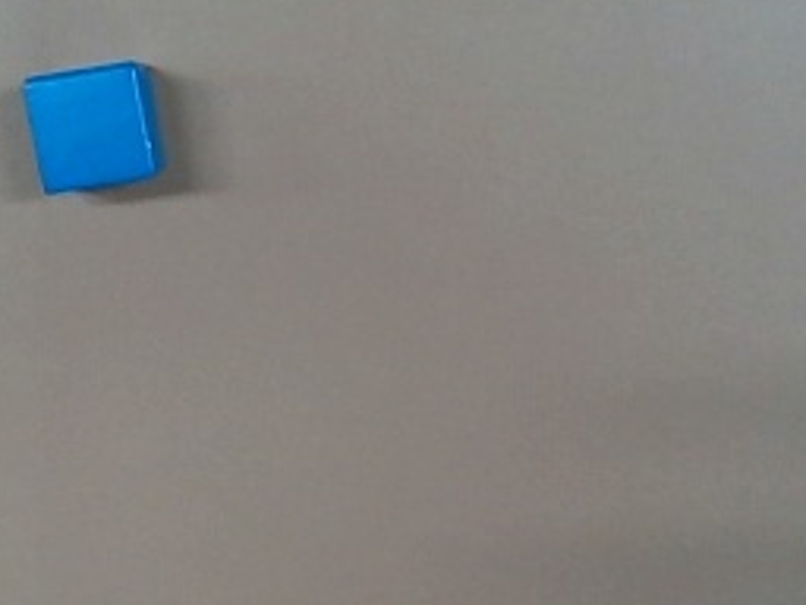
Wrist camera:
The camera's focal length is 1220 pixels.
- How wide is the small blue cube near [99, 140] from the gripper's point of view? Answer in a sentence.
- A grasp on the small blue cube near [99, 140] requires a jaw opening of about 5 centimeters.
